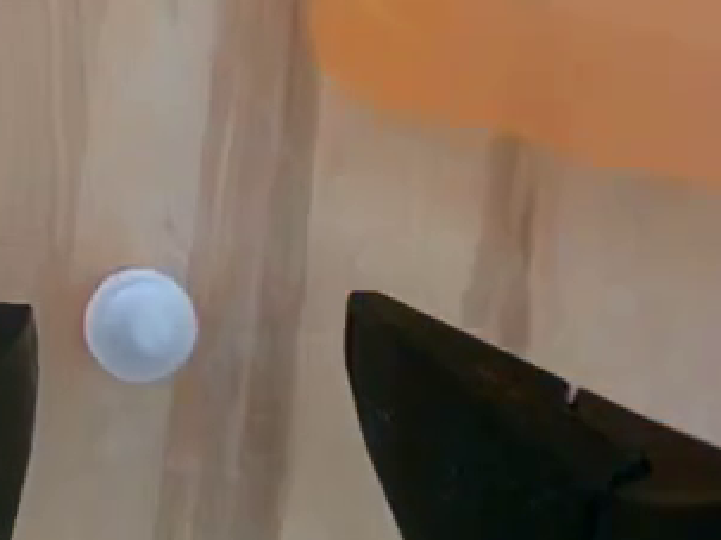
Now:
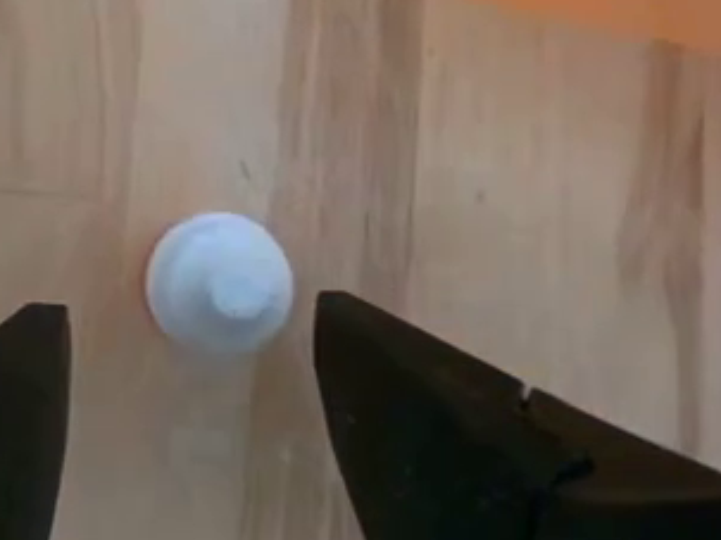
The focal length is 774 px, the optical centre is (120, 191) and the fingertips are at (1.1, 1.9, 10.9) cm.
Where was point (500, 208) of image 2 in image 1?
[373, 266]
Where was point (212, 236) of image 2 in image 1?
[138, 288]
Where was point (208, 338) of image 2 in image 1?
[132, 369]
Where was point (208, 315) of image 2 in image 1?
[132, 350]
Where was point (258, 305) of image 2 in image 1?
[173, 344]
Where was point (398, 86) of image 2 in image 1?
[296, 163]
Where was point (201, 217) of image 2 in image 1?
[130, 271]
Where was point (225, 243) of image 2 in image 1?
[147, 293]
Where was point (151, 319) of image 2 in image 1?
[87, 350]
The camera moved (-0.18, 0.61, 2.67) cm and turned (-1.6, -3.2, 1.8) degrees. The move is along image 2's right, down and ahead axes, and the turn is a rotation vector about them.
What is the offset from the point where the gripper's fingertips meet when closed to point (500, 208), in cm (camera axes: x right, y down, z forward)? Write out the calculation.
In image 1: (373, 266)
Lens distortion: small
Without the rotation = (373, 266) rotated by (1.6, 3.2, -1.8) degrees = (423, 237)
Shift in x = 423 - 500 = -77 px
Pixels from centre = 423 - 120 = 303 px
Depth = (focal length * move right - pixels from centre * move ahead) / shift = (774 * (-0.18) - 303 * 2.67) / (-77) = (-139.32 - 809.01) / (-77) = -948.33 / (-77) = 12.3 cm
Right of the camera = (x - centre x) * depth / focal length = (500 - 120) * 12.3 / 774 = 6.0 cm
Down from the camera = (y - centre y) * depth / focal length = (208 - 191) * 12.3 / 774 = 0.3 cm
Offset = (right, down, depth) - fingertips = (6.0, 0.3, 12.3) - (1.1, 1.9, 10.9) = (4.9, -1.6, 1.4) cm
Between the fingers? no
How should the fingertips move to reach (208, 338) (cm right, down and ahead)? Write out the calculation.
In image 1: (132, 369)
Lens distortion: small
Without the rotation = (132, 369) rotated by (1.6, 3.2, -1.8) degrees = (180, 346)
Shift in x = 180 - 208 = -28 px
Pixels from centre = 180 - 120 = 60 px
Depth = (focal length * move right - pixels from centre * move ahead) / shift = (774 * (-0.18) - 60 * 2.67) / (-28) = (-139.32 - 160.2) / (-28) = -299.52 / (-28) = 10.7 cm
Right of the camera = (x - centre x) * depth / focal length = (208 - 120) * 10.7 / 774 = 1.2 cm
Down from the camera = (y - centre y) * depth / focal length = (338 - 191) * 10.7 / 774 = 2.0 cm
Offset = (right, down, depth) - fingertips = (1.2, 2.0, 10.7) - (1.1, 1.9, 10.9) = (0.1, 0.1, -0.2) cm
Between the fingers? yes
